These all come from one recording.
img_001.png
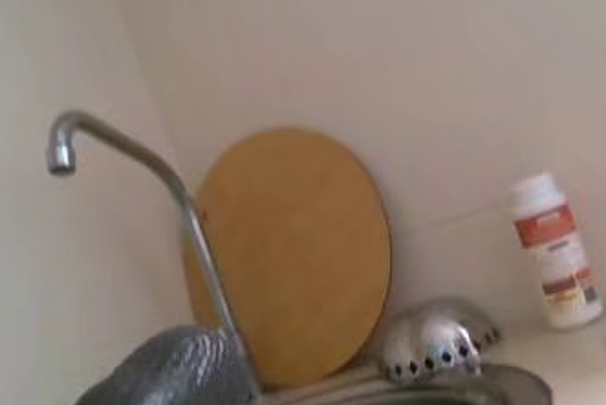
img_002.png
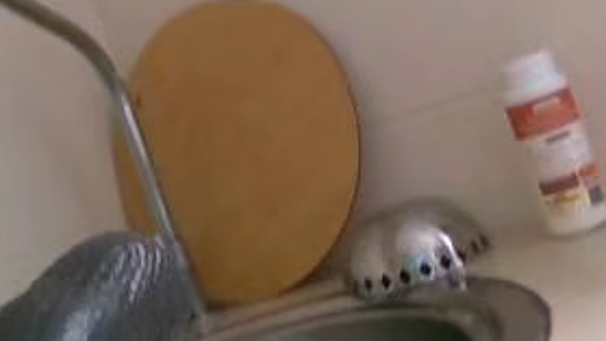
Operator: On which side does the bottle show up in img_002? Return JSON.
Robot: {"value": "right"}
